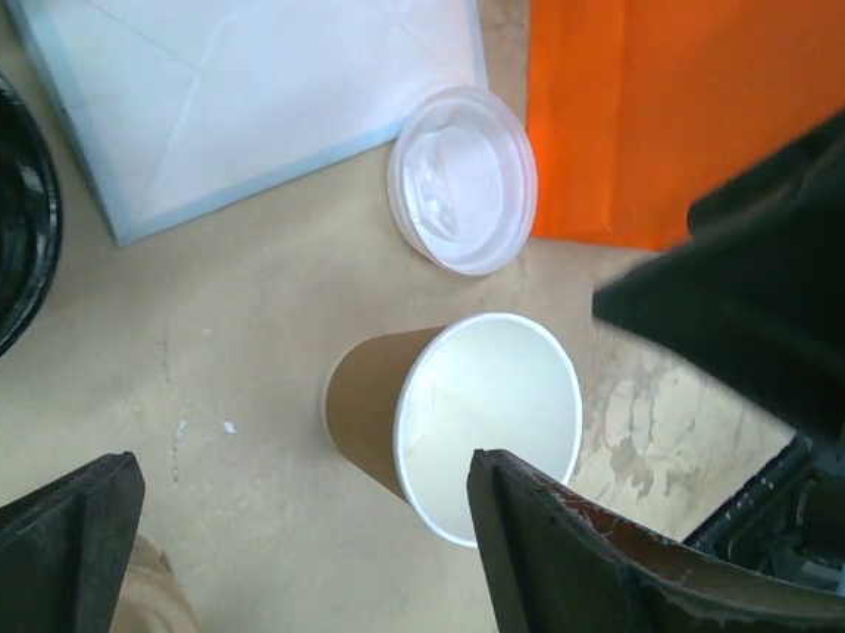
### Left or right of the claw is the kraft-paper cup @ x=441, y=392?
right

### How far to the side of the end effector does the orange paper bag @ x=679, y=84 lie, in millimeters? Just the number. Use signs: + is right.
159

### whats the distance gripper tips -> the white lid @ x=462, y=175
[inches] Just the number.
9.0

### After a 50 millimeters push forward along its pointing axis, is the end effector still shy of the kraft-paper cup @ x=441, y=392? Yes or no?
Yes

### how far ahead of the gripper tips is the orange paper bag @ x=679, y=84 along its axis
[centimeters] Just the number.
19.6

